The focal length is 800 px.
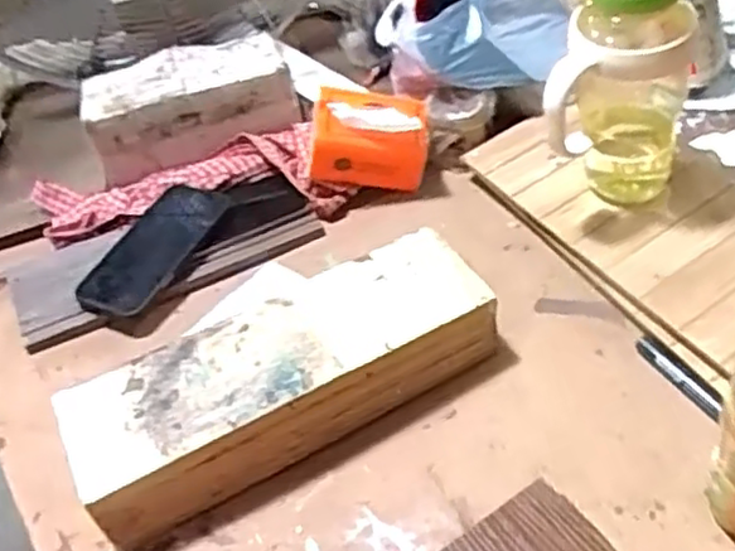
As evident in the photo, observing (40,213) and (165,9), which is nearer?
(40,213)

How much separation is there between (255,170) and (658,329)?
474 millimetres

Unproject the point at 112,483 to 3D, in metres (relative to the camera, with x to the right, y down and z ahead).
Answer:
(-0.175, 0.143, 0.588)

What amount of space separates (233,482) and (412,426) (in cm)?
14.8

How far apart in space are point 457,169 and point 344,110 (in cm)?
14.2

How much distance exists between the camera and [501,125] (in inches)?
34.45

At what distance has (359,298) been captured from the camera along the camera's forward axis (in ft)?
2.22

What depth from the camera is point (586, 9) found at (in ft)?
2.15

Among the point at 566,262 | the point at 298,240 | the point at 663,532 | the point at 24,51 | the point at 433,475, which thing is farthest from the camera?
the point at 24,51

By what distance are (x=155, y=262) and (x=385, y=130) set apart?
274 millimetres

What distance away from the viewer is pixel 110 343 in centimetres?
79.8

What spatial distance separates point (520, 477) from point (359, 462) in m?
0.13

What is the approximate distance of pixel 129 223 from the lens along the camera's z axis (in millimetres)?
896

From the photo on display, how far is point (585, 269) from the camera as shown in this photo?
2.408 ft

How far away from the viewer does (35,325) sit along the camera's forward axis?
0.81 metres

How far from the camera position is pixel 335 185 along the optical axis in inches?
34.39

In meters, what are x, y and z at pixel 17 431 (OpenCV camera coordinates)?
(-0.300, 0.133, 0.734)

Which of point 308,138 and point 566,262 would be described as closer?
point 566,262

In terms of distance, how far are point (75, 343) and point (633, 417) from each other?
0.52m

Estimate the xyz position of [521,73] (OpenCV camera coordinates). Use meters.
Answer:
(0.174, -0.229, 0.889)

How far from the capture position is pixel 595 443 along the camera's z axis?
64.0 cm

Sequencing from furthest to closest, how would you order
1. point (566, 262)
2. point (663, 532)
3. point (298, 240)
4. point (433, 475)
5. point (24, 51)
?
point (24, 51)
point (298, 240)
point (566, 262)
point (433, 475)
point (663, 532)

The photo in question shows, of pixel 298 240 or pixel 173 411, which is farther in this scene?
pixel 298 240
